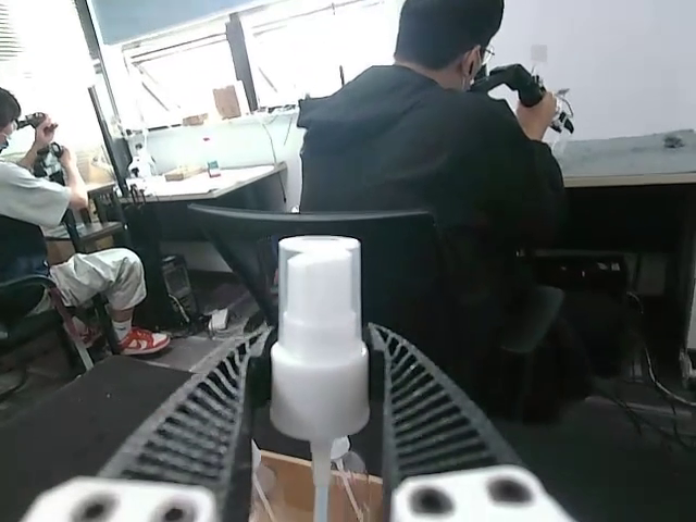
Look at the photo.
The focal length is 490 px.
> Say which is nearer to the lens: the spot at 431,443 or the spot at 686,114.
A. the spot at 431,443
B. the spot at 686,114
A
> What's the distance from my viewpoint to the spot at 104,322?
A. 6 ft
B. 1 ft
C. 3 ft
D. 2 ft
A
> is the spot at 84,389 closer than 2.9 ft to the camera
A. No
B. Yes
B
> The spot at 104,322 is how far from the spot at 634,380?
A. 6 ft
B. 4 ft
A
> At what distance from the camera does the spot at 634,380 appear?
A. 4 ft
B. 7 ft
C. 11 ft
A
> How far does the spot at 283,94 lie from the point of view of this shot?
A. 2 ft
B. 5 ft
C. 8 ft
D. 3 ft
C
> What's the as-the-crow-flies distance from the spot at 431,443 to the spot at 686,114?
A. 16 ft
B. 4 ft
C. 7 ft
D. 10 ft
C
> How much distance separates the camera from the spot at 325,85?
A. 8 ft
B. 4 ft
A
